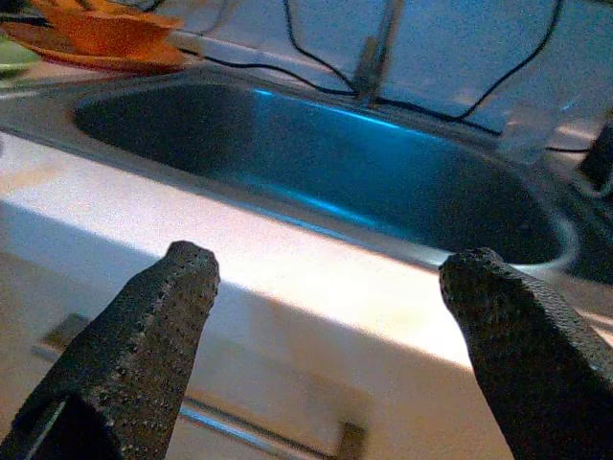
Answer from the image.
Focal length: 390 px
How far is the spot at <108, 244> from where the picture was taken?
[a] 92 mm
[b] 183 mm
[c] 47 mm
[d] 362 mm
b
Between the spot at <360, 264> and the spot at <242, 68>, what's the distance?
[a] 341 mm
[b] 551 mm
b
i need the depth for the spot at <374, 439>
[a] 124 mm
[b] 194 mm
b
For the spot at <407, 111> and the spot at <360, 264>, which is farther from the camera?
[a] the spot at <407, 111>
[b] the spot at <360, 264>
a
